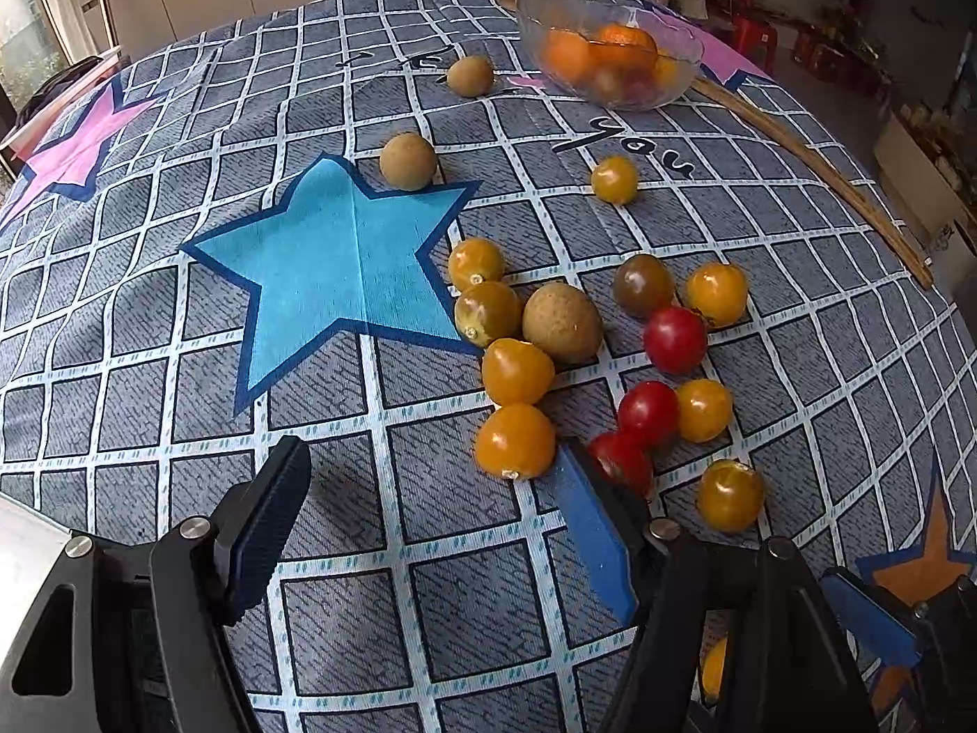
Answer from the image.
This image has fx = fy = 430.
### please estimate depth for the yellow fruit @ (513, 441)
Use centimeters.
11.0 cm.

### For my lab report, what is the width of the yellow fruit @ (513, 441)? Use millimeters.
22 mm.

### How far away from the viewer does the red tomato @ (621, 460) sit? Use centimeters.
10.4 cm.

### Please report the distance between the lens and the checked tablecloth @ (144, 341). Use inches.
6.0 in.

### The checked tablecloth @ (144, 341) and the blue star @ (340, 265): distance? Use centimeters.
9.1 cm.

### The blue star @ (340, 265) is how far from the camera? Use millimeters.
166 mm.

